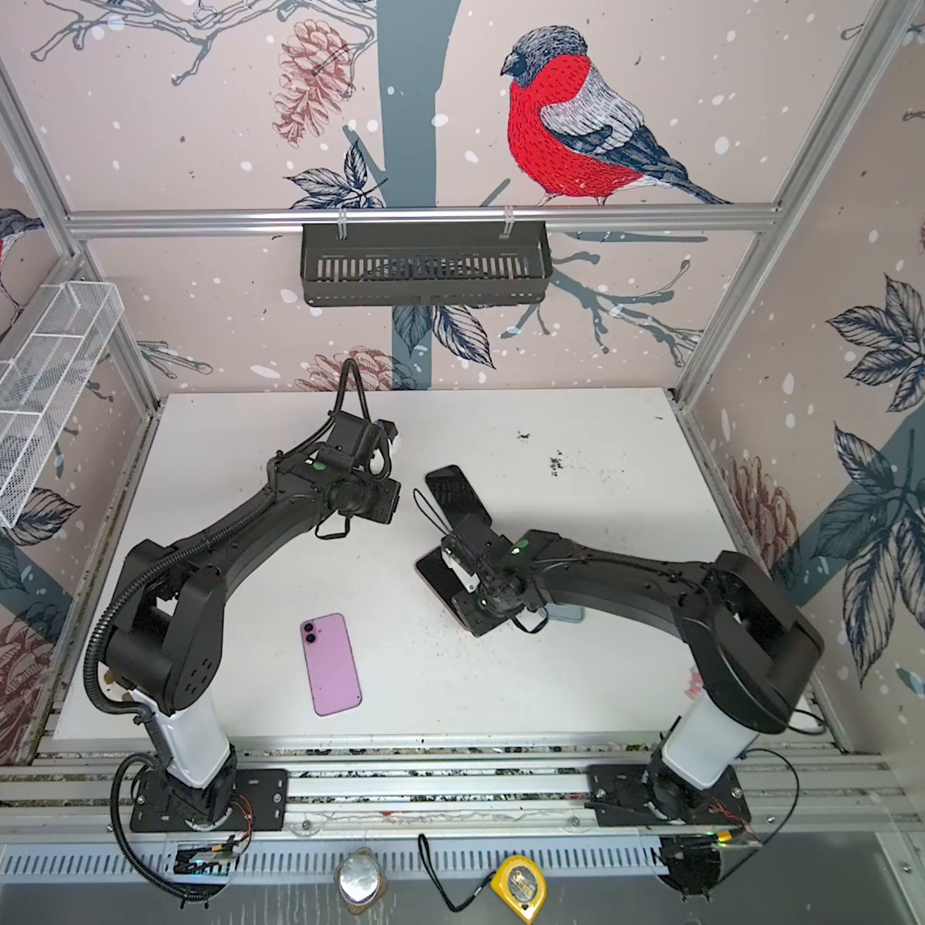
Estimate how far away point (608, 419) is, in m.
1.206
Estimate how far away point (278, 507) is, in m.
0.589
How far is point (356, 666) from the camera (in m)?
0.867
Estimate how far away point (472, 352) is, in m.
1.206
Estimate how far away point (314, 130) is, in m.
0.869
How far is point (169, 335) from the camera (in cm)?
115.7
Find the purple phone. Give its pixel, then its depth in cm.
(332, 679), 85.5 cm
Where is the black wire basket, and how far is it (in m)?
(339, 267), 0.958 m
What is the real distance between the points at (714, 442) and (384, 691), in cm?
84.6
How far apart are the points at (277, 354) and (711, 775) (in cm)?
99.8
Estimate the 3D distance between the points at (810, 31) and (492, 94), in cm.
42.7
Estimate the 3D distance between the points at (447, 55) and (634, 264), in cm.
49.6
